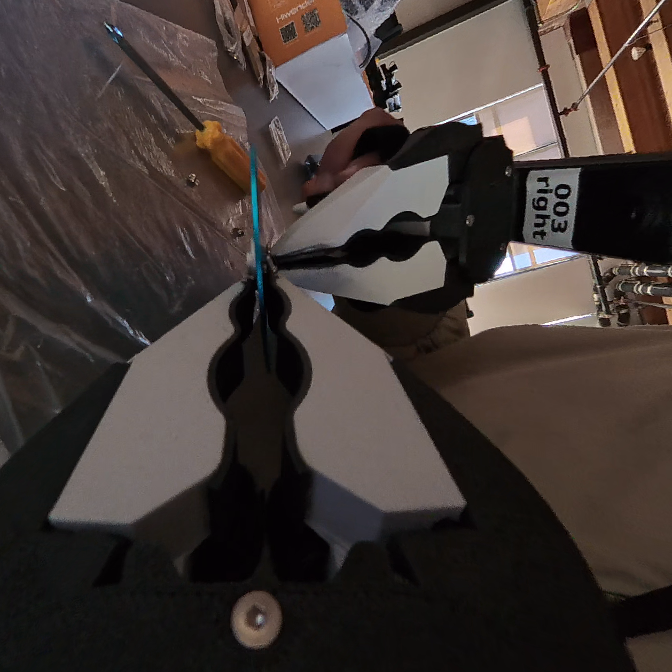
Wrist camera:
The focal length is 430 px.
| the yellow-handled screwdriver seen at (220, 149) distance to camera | 9.5 in |
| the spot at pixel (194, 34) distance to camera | 10.4 in |
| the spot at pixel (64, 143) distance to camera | 5.2 in |
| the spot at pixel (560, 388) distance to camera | 12.4 in |
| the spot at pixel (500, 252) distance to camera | 10.1 in |
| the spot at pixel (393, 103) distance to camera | 174.4 in |
